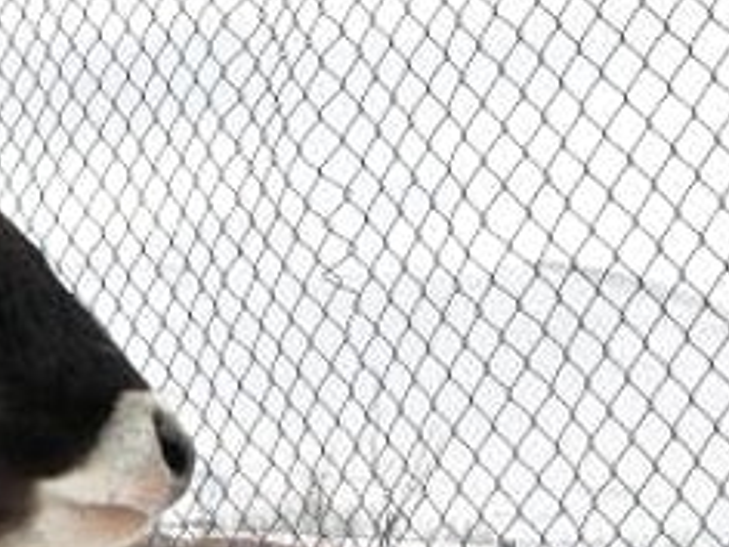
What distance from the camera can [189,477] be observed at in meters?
3.20

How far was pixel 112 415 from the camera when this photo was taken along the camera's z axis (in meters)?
3.15

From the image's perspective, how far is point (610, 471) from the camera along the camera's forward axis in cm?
496

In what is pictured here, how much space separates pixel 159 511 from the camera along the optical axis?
317cm

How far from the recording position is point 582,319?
4980 mm

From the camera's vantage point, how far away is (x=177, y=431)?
10.4 feet

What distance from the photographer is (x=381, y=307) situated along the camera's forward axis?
5306 mm

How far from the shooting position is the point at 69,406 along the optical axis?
3.15m
